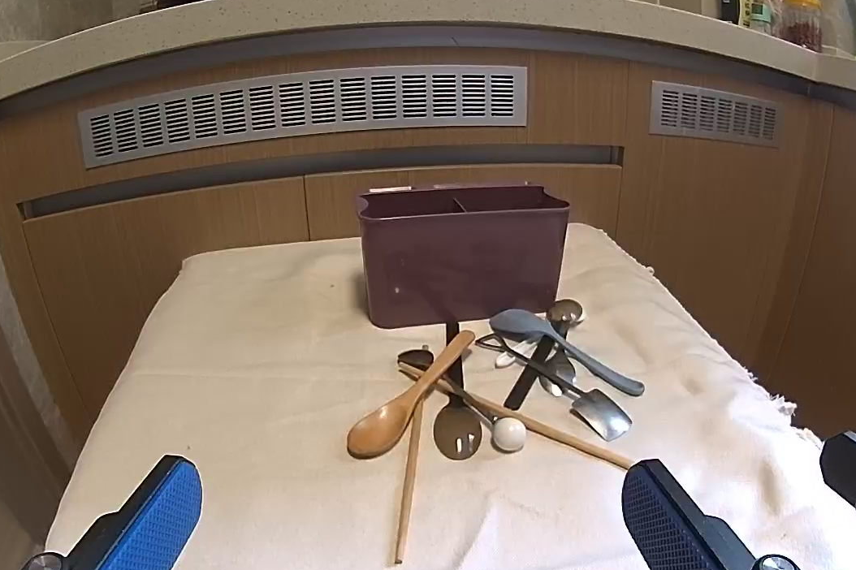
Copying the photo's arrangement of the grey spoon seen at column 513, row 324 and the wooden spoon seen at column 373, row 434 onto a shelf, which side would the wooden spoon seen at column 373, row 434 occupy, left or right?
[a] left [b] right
[a] left
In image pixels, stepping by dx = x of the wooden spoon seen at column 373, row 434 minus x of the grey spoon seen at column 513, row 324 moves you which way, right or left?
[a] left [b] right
[a] left
